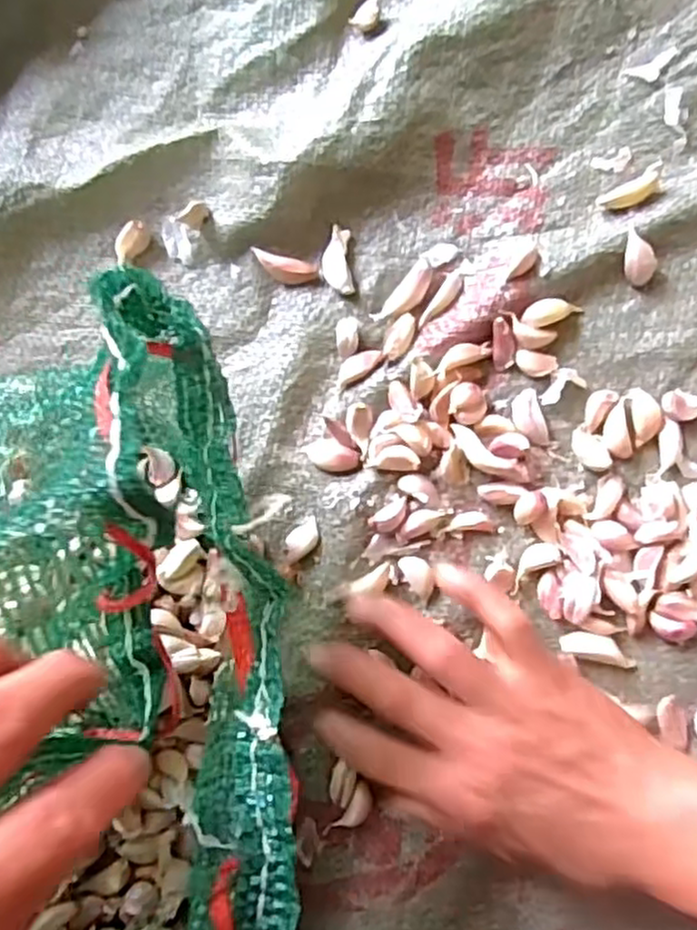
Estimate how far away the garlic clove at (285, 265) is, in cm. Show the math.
Edges: (251, 253), (319, 270)
Physical size ≈ 3.6 cm
Size in the image = √((319 − 251)² + (270 − 253)²) = 70 px
Focal length ≈ 720 px
Distance from the camera = focal length × physical size ÷ size in the image = 720 × 3.6 ÷ 70 = 37.0 cm
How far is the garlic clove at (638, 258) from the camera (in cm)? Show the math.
Edges: (635, 229), (630, 285)
Physical size ≈ 2.6 cm
Size in the image = √((635 − 630)² + (285 − 229)²) = 56 px
Distance from the camera = focal length × physical size ÷ size in the image = 720 × 2.6 ÷ 56 = 33.4 cm
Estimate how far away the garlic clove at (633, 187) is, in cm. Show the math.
Edges: (596, 205), (663, 165)
Physical size ≈ 3.6 cm
Size in the image = √((663 − 596)² + (205 − 165)²) = 78 px
Distance from the camera = focal length × physical size ÷ size in the image = 720 × 3.6 ÷ 78 = 33.2 cm
